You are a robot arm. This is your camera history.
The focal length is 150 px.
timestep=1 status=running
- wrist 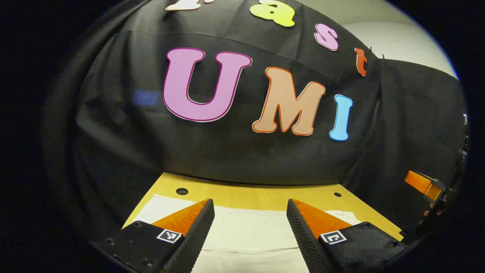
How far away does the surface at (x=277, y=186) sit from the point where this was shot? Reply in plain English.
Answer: Its depth is about 0.727 metres.
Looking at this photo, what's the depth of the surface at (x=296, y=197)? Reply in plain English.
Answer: The surface at (x=296, y=197) sits about 0.630 metres away.
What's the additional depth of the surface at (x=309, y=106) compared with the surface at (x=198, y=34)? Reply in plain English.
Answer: My estimate is 0.161 metres.
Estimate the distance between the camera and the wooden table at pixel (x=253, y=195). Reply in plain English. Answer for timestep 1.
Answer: Depth: 0.615 metres.
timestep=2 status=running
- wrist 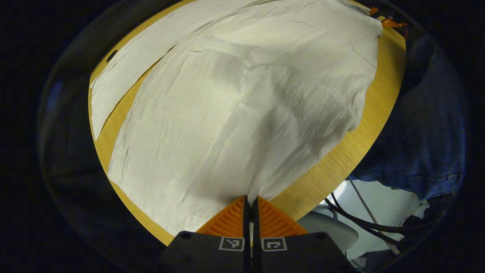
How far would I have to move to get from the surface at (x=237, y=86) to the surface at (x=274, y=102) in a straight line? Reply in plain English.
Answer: That's roughly 0.043 metres.
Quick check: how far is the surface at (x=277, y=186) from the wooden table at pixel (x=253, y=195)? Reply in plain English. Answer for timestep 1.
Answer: About 0.178 metres.
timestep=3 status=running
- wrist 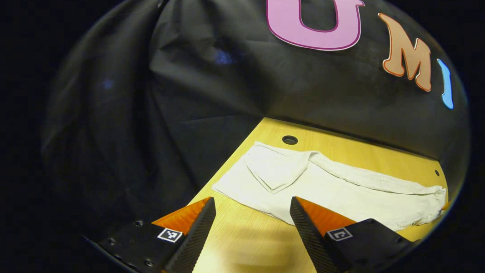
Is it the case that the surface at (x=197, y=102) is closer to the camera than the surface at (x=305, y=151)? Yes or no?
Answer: No
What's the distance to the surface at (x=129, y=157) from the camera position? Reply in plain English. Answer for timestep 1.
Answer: Around 0.503 metres.
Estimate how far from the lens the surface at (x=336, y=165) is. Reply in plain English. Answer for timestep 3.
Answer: Estimated at 0.238 metres.
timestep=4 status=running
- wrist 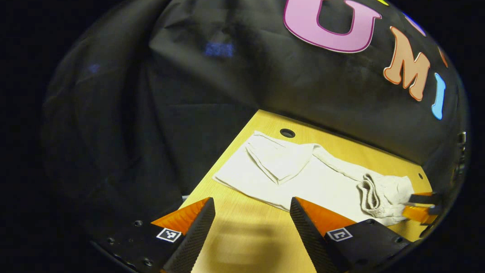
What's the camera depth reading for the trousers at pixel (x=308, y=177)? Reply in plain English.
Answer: Approximately 0.070 metres.
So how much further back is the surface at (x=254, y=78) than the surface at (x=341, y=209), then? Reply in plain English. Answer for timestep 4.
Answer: Close to 0.052 metres.
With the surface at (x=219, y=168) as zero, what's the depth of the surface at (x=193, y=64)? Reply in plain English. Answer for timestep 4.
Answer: The surface at (x=193, y=64) sits 0.031 metres further back.
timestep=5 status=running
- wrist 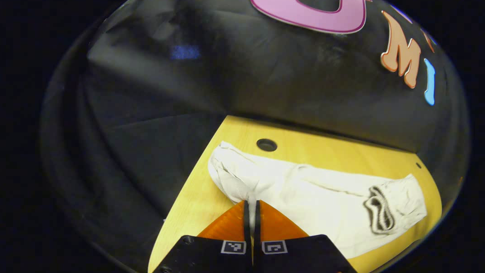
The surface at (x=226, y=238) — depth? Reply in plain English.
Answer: 0.070 metres or so.
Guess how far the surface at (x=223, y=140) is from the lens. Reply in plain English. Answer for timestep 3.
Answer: Maybe 0.378 metres.
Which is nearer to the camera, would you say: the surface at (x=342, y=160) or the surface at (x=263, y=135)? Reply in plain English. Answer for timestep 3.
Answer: The surface at (x=342, y=160) is nearer the lens.
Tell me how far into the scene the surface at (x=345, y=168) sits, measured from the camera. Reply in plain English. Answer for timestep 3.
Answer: The camera is 0.228 metres from the surface at (x=345, y=168).
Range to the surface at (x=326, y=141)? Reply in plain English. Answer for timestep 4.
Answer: 0.103 metres, roughly.
